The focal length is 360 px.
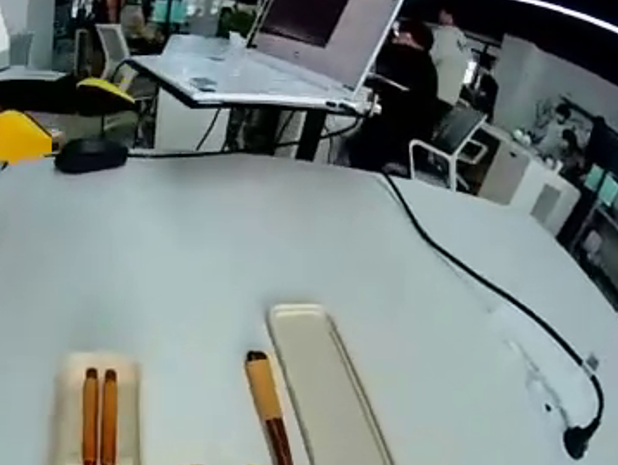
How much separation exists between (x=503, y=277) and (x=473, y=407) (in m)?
0.288

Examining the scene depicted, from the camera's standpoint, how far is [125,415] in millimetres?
172

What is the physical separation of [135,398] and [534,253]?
29.77 inches

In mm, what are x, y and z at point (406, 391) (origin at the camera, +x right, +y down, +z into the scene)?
(82, 119, 261)

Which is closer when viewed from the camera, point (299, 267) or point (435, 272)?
point (299, 267)

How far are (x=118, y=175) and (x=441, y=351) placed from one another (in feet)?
1.371

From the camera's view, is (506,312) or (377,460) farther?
(506,312)

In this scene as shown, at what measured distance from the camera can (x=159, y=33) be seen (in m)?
3.284

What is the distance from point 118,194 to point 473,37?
6079mm

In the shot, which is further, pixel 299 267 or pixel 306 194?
pixel 306 194

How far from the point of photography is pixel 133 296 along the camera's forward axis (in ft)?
0.836

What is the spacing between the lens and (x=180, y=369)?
0.216 meters

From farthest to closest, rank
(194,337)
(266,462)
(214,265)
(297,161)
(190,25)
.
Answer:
(190,25) > (297,161) > (214,265) > (194,337) > (266,462)

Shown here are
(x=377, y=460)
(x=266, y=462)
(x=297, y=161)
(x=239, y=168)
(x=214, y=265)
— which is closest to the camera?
(x=266, y=462)

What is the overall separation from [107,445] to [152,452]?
26mm

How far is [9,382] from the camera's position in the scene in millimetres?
156

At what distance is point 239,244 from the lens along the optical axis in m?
0.353

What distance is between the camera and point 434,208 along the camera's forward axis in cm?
62.3

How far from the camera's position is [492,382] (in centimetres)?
30.1

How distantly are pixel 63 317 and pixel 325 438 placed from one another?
0.205 m

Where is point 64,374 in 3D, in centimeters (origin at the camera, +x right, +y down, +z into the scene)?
(-15.0, 8.5, 17.6)

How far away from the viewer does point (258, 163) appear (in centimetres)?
54.7

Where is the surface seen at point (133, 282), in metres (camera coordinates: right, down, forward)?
(-0.140, 0.038, 0.267)
